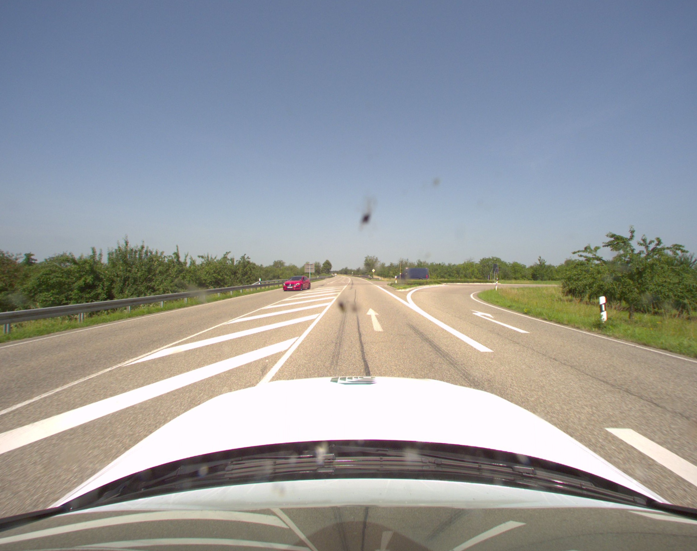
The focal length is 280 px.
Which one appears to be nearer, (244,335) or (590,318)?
(244,335)

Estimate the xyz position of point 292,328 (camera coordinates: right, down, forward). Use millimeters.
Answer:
(-1616, 1504, 7947)

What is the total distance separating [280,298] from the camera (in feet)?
61.5

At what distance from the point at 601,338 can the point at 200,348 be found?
9.74 metres

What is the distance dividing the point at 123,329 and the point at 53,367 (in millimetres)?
4056

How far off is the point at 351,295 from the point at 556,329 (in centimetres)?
1335

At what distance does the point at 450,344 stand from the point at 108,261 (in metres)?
24.1

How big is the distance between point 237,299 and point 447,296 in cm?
1442

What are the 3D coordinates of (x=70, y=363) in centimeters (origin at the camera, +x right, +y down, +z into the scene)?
(-515, 160, 513)

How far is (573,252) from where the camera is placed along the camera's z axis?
17.8 meters

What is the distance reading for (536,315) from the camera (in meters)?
10.8

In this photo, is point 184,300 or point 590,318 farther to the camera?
point 184,300

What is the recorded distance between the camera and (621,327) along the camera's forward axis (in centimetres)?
808

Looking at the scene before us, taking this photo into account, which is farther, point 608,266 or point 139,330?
point 608,266

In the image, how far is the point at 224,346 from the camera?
6.08 meters

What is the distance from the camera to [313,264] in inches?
2666

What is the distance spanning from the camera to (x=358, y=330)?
7751 millimetres

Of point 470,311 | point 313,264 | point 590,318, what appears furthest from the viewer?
point 313,264

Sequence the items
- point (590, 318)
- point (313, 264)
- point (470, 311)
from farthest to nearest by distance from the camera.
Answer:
point (313, 264), point (470, 311), point (590, 318)

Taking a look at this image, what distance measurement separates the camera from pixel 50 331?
790 cm

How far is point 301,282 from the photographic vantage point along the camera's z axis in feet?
88.7

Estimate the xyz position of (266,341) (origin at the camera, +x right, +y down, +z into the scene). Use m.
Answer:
(-1.90, 1.52, 6.42)

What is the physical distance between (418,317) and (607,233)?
49.1 feet
